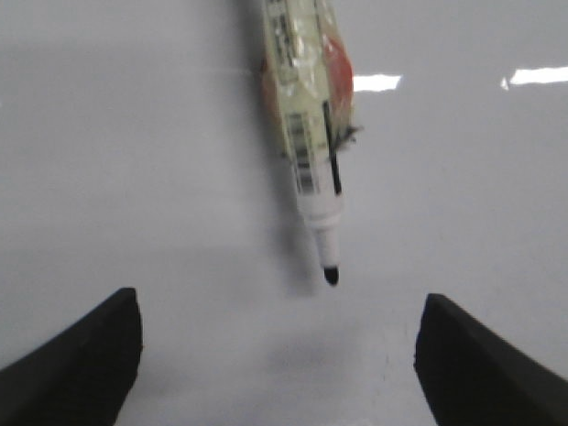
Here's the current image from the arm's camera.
the spot at (x=482, y=175) observed depth (cm) = 17.0
the spot at (x=262, y=234) range from camera (cm) = 16.3
closer: the spot at (x=365, y=67) or the spot at (x=484, y=268) = spot at (x=365, y=67)
the spot at (x=159, y=288) distance from the spot at (x=0, y=49) (cm) = 9.1
farther item, the spot at (x=159, y=288) vs the spot at (x=0, y=49) = spot at (x=159, y=288)
3D dist the spot at (x=262, y=234) to the spot at (x=482, y=175) (cm) = 8.5
